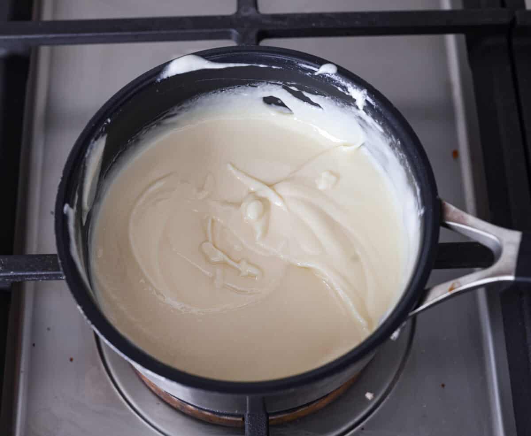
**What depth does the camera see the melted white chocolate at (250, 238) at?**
48.8 cm

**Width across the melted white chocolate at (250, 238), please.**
16.1 cm

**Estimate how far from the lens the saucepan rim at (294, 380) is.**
39.3 cm

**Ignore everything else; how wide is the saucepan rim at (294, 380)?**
16.9 cm

